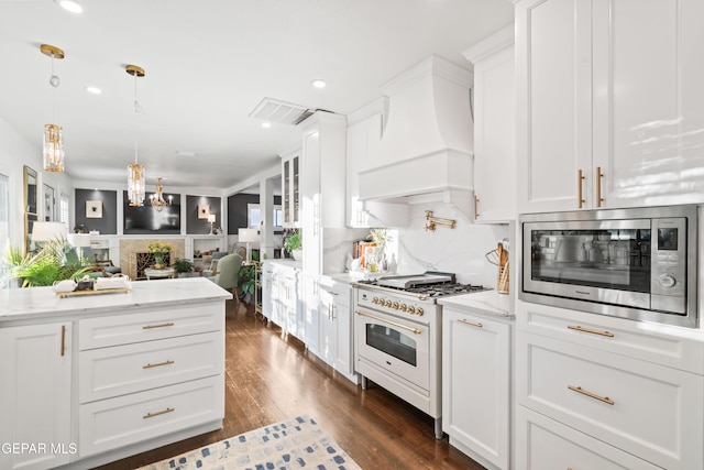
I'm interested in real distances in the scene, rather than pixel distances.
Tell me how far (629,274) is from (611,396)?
0.52 metres

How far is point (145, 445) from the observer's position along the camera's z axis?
84.4 inches

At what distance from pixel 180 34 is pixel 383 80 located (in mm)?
1477

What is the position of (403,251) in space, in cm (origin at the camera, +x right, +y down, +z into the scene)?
(52, 17, 353)

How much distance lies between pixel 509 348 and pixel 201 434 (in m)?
2.03

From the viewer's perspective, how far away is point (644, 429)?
1355mm

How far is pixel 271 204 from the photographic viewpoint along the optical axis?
669cm

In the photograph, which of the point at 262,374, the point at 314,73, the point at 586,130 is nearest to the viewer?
the point at 586,130

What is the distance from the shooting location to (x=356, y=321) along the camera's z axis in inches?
121

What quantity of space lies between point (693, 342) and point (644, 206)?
0.51 m

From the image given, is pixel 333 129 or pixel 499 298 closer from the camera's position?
pixel 499 298

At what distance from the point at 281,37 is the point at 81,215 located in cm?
906

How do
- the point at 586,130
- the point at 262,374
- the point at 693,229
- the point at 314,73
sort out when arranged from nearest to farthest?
the point at 693,229
the point at 586,130
the point at 314,73
the point at 262,374

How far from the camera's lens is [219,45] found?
7.47ft

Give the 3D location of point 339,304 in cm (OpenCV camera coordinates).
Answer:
(-12, 66, 330)

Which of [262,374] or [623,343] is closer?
[623,343]

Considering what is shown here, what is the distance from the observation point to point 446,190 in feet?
7.61

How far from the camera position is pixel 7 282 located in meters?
3.87

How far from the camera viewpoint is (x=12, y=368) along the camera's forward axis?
1788mm

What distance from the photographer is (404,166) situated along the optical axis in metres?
2.67

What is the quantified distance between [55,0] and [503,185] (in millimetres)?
2698

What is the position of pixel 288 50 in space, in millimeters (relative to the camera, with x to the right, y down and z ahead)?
(-428, -1250, 2350)

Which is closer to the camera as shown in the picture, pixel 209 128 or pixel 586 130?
pixel 586 130
